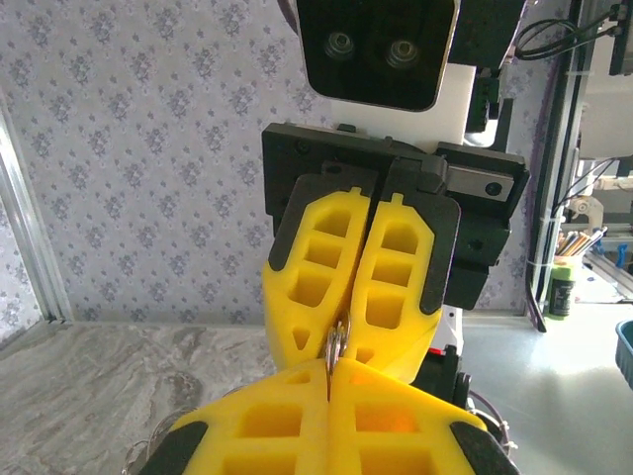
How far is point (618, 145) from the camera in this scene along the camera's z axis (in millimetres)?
629

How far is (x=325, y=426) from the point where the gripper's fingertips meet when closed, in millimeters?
30

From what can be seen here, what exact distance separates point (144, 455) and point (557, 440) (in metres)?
0.535

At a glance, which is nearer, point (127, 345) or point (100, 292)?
point (127, 345)

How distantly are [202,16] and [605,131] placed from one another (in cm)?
69.5

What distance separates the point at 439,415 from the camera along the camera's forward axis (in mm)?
65

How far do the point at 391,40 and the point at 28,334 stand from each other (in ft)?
3.062

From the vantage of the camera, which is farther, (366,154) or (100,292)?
(100,292)

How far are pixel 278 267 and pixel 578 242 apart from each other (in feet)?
2.574

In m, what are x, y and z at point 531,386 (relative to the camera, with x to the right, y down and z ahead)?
(0.320, 0.226, 0.585)

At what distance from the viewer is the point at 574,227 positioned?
3.551 ft

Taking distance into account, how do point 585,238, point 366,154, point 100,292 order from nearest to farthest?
point 366,154 < point 585,238 < point 100,292

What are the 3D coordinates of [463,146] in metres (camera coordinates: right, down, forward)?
(0.055, -0.035, 0.150)

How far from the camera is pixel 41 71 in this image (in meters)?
0.701

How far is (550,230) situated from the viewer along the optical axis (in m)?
0.686

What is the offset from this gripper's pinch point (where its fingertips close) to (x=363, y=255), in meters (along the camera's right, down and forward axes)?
(0.011, -0.030, 0.023)

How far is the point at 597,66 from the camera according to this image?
0.596m

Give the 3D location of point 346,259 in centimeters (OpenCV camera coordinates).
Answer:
(0.8, 0.6, 11.5)

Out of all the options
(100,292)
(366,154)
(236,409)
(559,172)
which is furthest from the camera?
(100,292)

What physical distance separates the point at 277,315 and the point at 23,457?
608 millimetres

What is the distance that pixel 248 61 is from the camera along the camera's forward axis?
0.666 m

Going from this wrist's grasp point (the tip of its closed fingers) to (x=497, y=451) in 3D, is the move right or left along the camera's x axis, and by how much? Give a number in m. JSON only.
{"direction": "right", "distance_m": 0.024}

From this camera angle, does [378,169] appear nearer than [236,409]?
No

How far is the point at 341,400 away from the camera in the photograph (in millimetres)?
70

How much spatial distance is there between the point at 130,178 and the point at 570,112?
31.26 inches

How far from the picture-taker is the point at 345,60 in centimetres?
11.6

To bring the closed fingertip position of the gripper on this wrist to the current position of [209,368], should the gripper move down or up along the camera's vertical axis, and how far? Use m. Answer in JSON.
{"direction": "down", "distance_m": 0.186}
